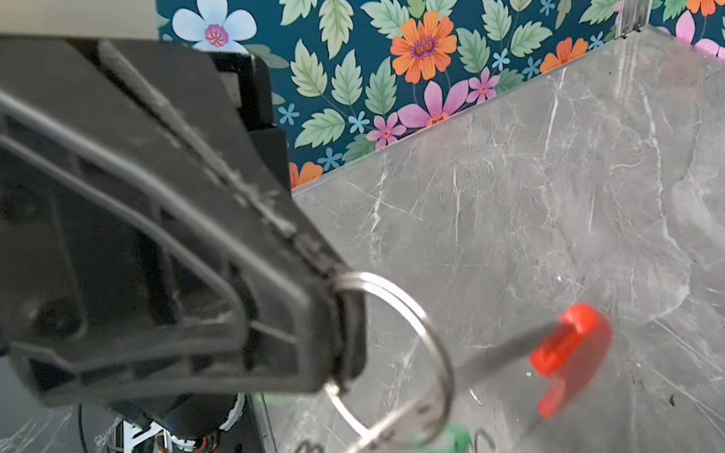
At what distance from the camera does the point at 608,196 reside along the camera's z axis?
0.480 m

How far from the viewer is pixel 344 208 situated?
23.24 inches

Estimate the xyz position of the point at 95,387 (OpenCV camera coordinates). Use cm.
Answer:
(-4.8, 2.8, 9.2)

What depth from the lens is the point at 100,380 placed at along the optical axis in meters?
0.093

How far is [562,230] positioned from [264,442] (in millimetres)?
355

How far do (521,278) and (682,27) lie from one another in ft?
1.731

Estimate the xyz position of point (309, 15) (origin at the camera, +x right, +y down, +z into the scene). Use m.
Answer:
(-0.057, -0.246, 0.601)

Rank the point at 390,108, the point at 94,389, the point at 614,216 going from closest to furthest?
the point at 94,389
the point at 614,216
the point at 390,108

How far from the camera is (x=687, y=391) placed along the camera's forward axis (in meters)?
0.325

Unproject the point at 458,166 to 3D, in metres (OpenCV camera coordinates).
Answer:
(0.131, -0.072, 0.585)

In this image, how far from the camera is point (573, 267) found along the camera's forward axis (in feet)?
1.422

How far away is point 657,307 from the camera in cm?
37.7

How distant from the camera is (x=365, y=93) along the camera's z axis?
68.1 centimetres

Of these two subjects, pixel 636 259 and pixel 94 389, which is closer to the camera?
pixel 94 389

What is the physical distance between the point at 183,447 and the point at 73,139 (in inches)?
16.12

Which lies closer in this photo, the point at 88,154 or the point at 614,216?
the point at 88,154

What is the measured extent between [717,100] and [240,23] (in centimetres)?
60.8

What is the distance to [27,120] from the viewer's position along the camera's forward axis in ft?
0.247

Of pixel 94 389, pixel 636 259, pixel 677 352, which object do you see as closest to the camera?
pixel 94 389

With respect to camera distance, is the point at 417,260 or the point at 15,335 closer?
the point at 15,335

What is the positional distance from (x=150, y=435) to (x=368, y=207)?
31.4cm

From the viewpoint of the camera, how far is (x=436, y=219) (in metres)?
0.532

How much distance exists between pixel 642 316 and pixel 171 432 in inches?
16.60
